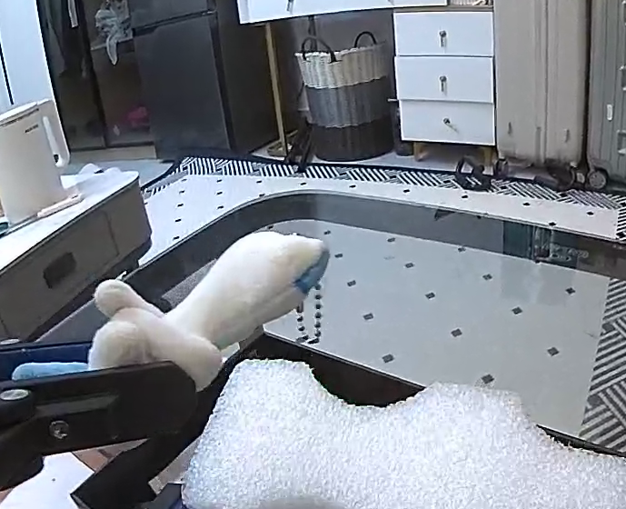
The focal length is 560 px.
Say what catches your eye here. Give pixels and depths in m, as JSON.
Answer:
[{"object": "plush toy", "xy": [223, 316], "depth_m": 0.158}, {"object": "white foam block", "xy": [413, 480], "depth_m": 0.096}]

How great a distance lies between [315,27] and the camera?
2291 mm

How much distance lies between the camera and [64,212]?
1.059m

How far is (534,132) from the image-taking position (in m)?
1.717

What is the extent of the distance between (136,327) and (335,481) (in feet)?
0.230

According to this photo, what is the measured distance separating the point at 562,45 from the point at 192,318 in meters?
1.716

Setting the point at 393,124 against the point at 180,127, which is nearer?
the point at 393,124

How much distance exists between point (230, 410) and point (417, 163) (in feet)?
6.540

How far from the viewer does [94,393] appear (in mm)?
127

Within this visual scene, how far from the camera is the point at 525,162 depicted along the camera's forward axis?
5.868 feet

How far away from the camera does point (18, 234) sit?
1.008 m

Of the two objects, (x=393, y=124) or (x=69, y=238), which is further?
(x=393, y=124)

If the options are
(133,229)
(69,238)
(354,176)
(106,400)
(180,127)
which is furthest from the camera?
(180,127)

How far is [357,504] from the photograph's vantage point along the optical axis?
0.316ft

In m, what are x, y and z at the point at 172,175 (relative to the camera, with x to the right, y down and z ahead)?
(-0.610, -0.347, 2.344)

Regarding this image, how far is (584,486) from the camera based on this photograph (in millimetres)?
87

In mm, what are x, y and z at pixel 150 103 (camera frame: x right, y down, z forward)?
(-776, -721, 2490)

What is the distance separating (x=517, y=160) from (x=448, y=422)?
1854mm
